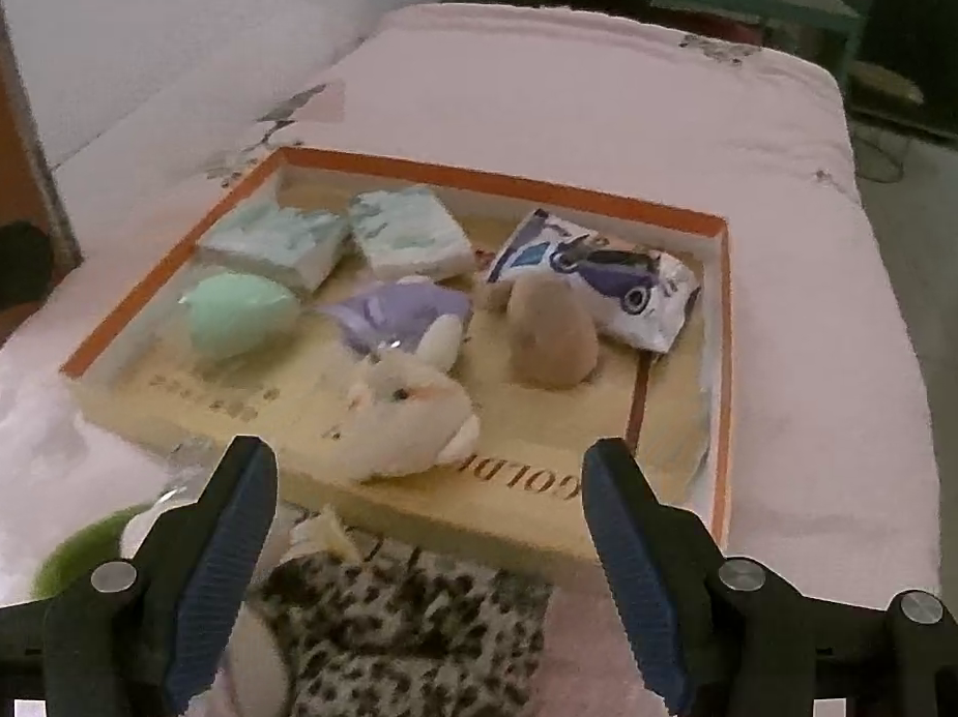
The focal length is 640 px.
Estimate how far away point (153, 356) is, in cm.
31.6
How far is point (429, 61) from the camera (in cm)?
62.9
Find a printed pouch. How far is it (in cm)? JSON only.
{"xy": [602, 279], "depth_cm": 30.5}
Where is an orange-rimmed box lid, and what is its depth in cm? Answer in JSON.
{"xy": [723, 321], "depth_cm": 29.9}
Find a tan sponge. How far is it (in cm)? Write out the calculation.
Position in the image: (549, 335)
Opposite edges: (545, 270), (558, 389)
Size in the image = sqrt((558 - 545)**2 + (389 - 270)**2) = 120 px
Real size ~ 5.5 cm
Depth = focal length * real size / size in the image = 640 * 5.5 / 120 = 29.3 cm
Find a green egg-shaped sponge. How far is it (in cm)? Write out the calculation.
Position in the image: (232, 312)
Opposite edges: (186, 330), (292, 292)
Size in the image = sqrt((292 - 186)**2 + (330 - 292)**2) = 113 px
Real size ~ 5.6 cm
Depth = focal length * real size / size in the image = 640 * 5.6 / 113 = 31.7 cm
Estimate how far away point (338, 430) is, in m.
0.280
